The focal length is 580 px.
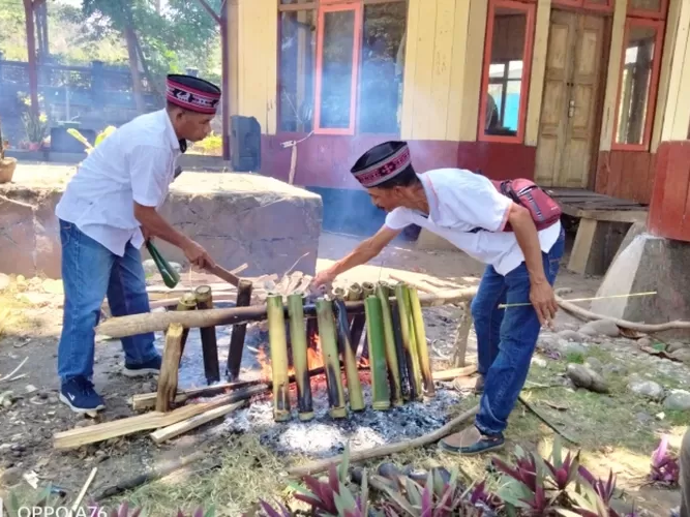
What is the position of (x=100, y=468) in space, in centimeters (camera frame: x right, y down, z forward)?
(-115, 99, 271)

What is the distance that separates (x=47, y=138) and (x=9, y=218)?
1138 centimetres

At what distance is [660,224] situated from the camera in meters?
5.55

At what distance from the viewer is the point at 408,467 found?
9.21ft

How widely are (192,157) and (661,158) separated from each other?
11136 millimetres

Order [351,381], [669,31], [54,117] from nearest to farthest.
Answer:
1. [351,381]
2. [669,31]
3. [54,117]

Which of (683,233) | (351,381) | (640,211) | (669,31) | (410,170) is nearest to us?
(410,170)

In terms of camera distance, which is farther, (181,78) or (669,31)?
(669,31)

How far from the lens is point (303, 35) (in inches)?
391

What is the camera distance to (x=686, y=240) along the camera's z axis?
5.31m

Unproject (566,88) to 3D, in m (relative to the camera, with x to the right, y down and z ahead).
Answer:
(3.43, -2.63, 9.03)

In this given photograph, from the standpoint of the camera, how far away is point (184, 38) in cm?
2243

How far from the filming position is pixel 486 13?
8141mm

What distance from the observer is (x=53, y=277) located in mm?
5673

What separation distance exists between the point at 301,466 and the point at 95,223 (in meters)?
1.69

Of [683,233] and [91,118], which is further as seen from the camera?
[91,118]

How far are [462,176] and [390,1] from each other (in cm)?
712

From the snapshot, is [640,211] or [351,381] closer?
[351,381]

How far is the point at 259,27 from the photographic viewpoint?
1017cm

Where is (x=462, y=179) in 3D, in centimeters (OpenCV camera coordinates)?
(54, -37, 268)

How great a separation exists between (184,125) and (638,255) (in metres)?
4.39

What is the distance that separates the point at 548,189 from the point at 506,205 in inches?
273

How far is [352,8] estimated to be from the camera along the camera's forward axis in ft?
30.2
